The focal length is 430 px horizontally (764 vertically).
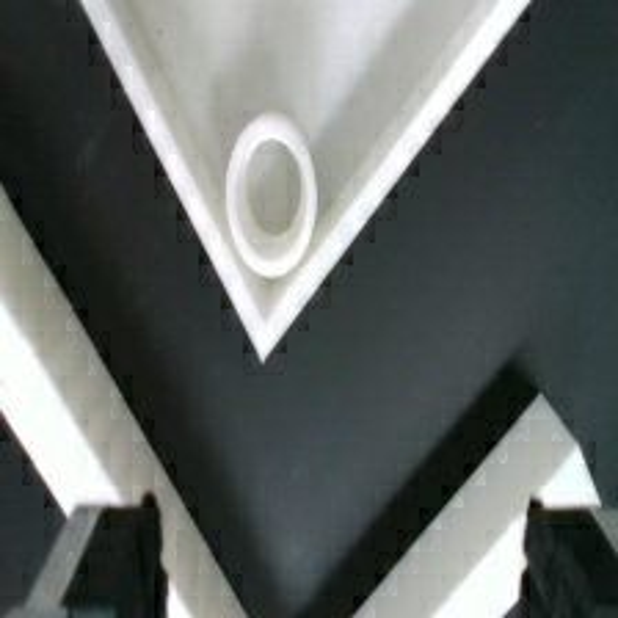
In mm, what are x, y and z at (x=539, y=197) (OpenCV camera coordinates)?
(96, -26, 186)

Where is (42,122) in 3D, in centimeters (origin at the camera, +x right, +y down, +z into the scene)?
(-10.7, -4.0, 17.2)

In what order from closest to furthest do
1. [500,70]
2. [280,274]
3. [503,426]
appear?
[280,274] → [500,70] → [503,426]

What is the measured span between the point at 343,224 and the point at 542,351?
4.23 inches

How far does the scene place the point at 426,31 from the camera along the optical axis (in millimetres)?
171

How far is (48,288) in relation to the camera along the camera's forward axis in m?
0.17

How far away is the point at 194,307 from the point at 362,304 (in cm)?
7.3

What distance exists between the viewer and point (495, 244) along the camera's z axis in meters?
0.19

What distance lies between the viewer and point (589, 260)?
192mm

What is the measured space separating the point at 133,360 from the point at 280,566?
0.09 m

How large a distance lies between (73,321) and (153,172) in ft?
0.15

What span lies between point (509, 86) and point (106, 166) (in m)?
0.16

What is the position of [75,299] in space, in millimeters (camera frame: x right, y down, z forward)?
(-100, -1, 184)

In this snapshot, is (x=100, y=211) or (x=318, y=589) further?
(x=318, y=589)

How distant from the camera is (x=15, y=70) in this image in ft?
0.55

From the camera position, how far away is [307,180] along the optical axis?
153mm

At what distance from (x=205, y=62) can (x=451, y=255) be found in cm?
11.1

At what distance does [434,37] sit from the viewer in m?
0.17

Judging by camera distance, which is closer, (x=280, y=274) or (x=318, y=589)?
(x=280, y=274)

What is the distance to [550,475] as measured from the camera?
18.3 cm

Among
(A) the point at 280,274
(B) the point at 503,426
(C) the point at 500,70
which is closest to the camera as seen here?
(A) the point at 280,274

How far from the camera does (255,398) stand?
195 mm

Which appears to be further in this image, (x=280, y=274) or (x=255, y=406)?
(x=255, y=406)
